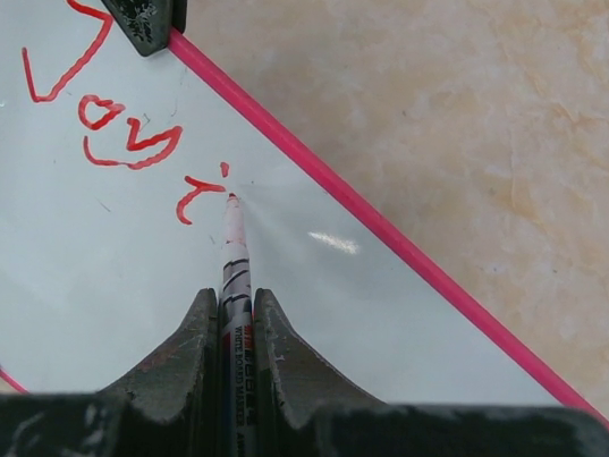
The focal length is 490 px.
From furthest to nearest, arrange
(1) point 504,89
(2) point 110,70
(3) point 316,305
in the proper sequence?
(1) point 504,89 > (3) point 316,305 > (2) point 110,70

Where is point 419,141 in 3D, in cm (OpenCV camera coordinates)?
(9.5, -7.4, 42.6)

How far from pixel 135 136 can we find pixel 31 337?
166 millimetres

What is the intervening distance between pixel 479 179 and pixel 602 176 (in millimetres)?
115

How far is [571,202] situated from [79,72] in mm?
413

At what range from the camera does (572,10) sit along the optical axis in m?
0.462

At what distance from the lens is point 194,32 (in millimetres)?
397

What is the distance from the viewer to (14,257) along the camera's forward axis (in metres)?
0.253

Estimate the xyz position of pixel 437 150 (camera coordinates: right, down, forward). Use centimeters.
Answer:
(11.1, -6.6, 42.8)

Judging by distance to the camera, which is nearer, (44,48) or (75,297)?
(44,48)

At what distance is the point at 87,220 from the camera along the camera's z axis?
22.6 centimetres

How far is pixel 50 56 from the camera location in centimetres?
19.0

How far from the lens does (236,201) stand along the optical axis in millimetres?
188

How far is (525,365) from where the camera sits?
196 millimetres

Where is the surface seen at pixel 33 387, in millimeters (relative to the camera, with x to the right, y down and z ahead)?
(-182, 107, 311)

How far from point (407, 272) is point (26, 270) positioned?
0.661 ft

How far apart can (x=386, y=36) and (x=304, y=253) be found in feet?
0.964

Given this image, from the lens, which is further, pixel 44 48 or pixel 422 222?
pixel 422 222

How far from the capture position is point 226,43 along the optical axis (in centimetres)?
40.1

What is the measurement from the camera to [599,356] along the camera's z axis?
17.41 inches

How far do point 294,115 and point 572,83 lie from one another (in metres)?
0.252

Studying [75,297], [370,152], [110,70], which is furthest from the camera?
[370,152]

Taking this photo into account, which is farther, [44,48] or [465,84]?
[465,84]
